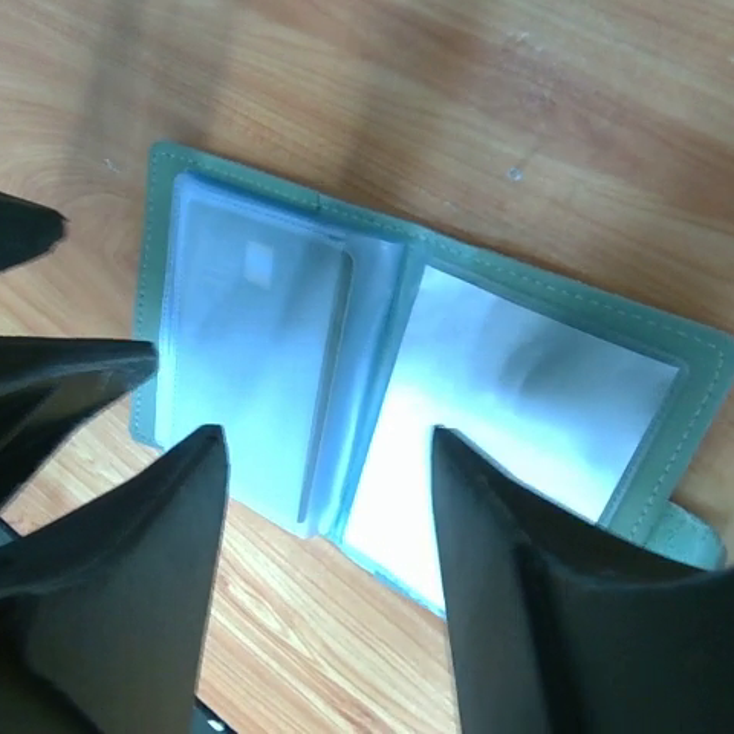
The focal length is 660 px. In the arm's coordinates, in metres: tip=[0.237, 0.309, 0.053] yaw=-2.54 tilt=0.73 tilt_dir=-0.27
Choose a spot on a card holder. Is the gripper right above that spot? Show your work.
Card holder: pixel (349, 332)
Going straight down, the gripper lands at: (362, 398)
Gap right in the picture ≈ -0.002 m
Gap up in the picture ≈ 0.018 m
Picture right, in the arm's axes = (cos(yaw), sin(yaw)) = (cos(-2.54), sin(-2.54)) = (-0.824, -0.566)
Picture up, in the arm's axes = (-sin(yaw), cos(yaw)) = (0.566, -0.824)
Move = gap right * picture right + gap up * picture up = -0.002 * (-0.824, -0.566) + 0.018 * (0.566, -0.824) = (0.012, -0.014) m
New position = tip + move = (0.237, 0.309) + (0.012, -0.014) = (0.249, 0.295) m
Distance to move = sqrt(0.012^2 + (-0.014)^2) = 0.018 m
Lined up (within 0.02 m)? 0.018 < 0.02, so yes
